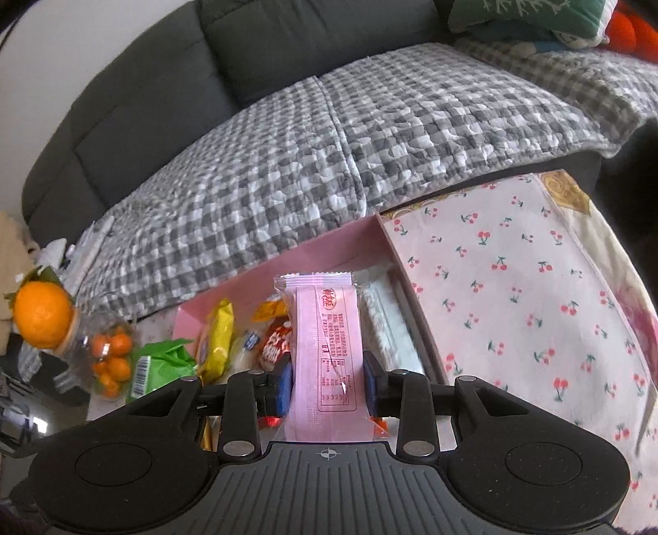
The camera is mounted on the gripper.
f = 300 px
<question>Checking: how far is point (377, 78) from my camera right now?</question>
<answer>46.1 cm</answer>
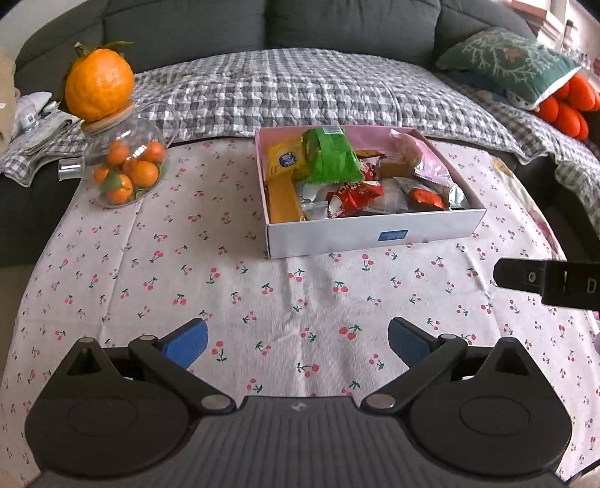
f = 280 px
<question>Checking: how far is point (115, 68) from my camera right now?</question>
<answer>22.7 cm</answer>
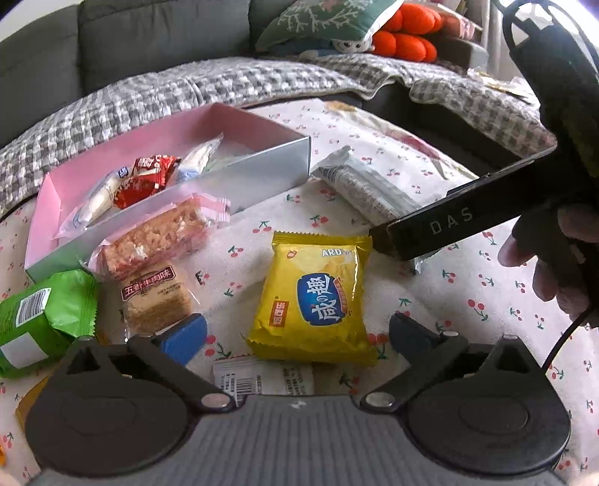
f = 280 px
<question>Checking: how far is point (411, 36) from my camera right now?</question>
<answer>64.4 cm</answer>
